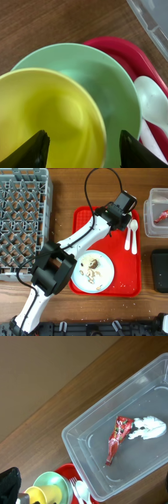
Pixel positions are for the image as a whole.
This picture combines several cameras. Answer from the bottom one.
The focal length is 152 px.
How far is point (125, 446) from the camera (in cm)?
40.5
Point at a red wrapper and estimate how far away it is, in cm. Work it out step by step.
Pixel: (117, 437)
Endpoints: (109, 465), (126, 417)
Apparent size = √((126 - 109)² + (465 - 417)²) = 51 px
True size ≈ 13.5 cm
Distance = focal length · true size / apparent size = 152 · 13.5 / 51 = 40.2 cm
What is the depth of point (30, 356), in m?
0.390
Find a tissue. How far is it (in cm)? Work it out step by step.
Pixel: (149, 427)
Endpoints: (147, 416), (147, 439)
Apparent size = 439 - 416 = 23 px
True size ≈ 5.5 cm
Distance = focal length · true size / apparent size = 152 · 5.5 / 23 = 36.3 cm
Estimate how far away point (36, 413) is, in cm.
55.4
